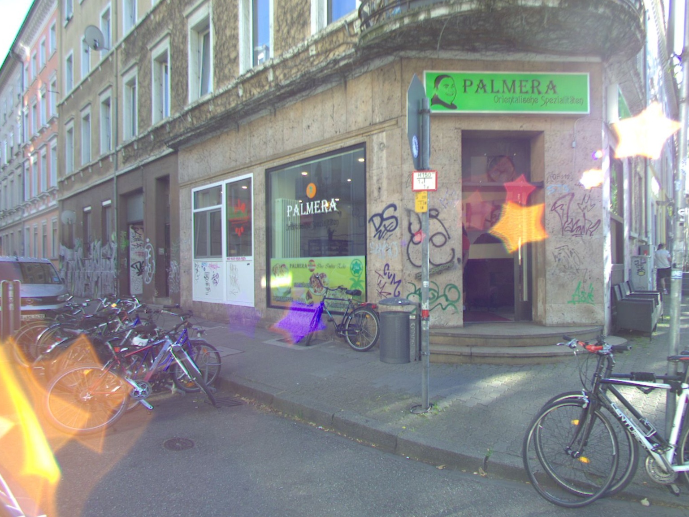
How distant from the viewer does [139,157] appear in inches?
563

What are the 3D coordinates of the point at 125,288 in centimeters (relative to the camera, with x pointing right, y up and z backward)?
(-761, -100, -1575)

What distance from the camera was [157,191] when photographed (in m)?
13.6

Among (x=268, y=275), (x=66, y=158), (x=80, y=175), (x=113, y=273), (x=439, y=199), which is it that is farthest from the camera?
(x=66, y=158)

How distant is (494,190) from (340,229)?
25.1 feet

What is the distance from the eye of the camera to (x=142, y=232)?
16.2 metres

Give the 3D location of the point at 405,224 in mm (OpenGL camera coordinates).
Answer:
(901, 482, -6587)

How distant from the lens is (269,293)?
915 centimetres

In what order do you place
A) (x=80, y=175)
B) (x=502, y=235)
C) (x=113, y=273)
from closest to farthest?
1. (x=502, y=235)
2. (x=113, y=273)
3. (x=80, y=175)

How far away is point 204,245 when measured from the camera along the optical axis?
442 inches

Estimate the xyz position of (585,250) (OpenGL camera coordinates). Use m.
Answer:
(3.62, 0.11, -6.63)

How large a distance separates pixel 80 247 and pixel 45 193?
7980 mm

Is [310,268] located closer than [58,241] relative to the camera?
Yes

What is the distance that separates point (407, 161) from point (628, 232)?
536 cm

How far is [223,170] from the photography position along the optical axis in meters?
10.3

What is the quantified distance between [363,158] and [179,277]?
6.72 meters

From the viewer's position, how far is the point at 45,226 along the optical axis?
24160 mm

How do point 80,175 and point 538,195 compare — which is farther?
point 80,175

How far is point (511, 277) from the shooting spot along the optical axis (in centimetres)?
1007

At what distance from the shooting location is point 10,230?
31627mm

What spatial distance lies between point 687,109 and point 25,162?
3250cm

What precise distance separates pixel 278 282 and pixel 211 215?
10.3ft

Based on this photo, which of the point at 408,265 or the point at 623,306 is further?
the point at 623,306
